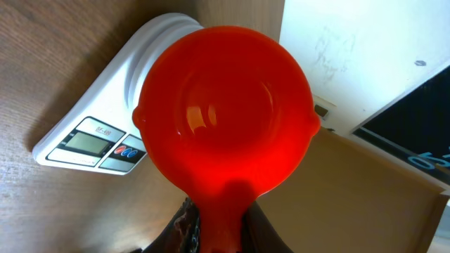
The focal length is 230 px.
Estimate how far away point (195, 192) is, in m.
0.09
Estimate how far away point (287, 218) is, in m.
0.95
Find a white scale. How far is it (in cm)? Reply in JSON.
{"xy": [93, 143], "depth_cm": 24.2}
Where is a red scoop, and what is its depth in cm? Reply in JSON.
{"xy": [226, 119], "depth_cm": 9.2}
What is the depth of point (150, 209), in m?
0.53
